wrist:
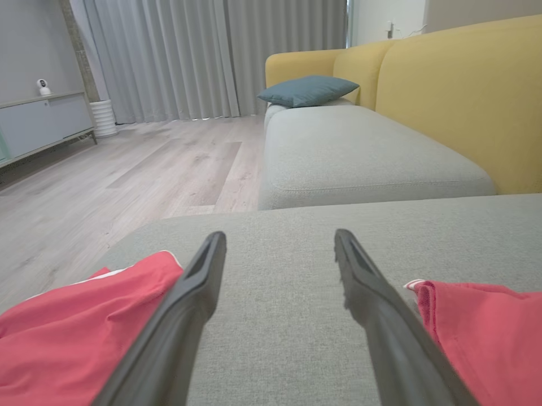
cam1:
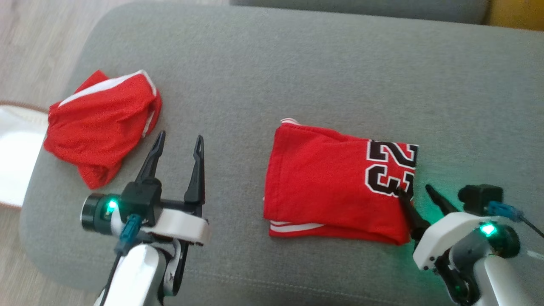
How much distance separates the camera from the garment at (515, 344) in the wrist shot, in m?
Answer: Around 0.17 m
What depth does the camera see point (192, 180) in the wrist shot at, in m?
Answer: Around 1.66 m
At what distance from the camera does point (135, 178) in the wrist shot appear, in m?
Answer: Around 1.76 m
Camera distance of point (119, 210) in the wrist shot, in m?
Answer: Around 1.37 m
